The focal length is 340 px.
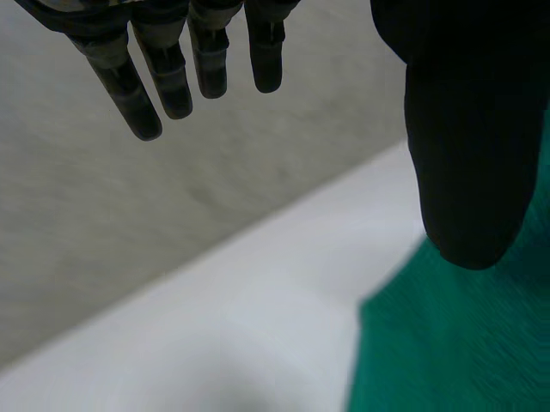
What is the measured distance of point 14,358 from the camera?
48.3 cm

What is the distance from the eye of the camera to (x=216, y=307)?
450mm

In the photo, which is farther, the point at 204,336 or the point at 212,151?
the point at 212,151

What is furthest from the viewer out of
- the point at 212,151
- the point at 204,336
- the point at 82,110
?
the point at 212,151

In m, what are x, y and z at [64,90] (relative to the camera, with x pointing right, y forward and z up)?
(-0.311, 0.493, 0.175)

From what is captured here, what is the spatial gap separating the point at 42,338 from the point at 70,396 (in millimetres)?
182

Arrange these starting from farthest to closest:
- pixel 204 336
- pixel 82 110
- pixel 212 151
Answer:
pixel 212 151 → pixel 82 110 → pixel 204 336

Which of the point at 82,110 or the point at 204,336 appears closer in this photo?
the point at 204,336

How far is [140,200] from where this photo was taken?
1.847 feet

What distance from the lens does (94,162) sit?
1.711 ft

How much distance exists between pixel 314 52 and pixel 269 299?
56.4cm

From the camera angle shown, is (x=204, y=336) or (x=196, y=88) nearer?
(x=204, y=336)

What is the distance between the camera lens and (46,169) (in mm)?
488

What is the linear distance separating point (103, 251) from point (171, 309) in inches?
6.13

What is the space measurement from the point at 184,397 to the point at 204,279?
0.731 ft

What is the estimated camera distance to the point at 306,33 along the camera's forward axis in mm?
723

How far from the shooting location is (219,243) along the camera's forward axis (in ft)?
2.125

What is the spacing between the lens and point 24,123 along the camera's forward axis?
470 mm

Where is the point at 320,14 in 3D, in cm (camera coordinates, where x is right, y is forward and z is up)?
(9.8, 74.0, 43.1)

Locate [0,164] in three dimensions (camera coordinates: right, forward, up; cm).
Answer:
(-37.8, 45.9, 6.1)

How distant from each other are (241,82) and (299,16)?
213mm

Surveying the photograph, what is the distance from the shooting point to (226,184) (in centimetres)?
64.7

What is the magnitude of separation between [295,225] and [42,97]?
0.441 meters
